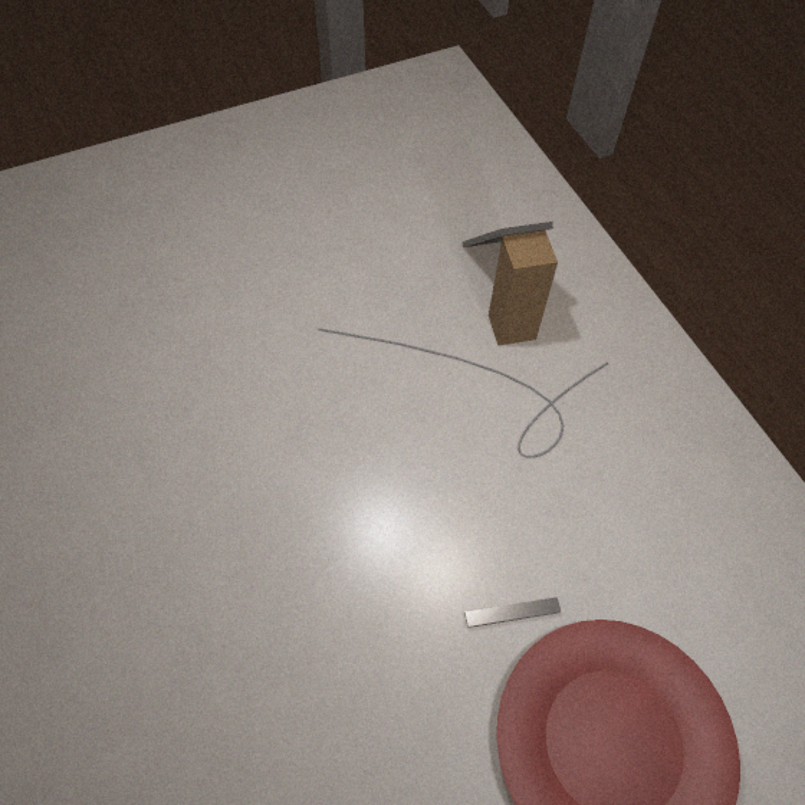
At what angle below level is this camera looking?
59 deg
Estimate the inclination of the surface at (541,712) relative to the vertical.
73 deg
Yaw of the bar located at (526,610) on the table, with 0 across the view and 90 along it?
9 deg
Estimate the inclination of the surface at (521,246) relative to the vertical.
90 deg
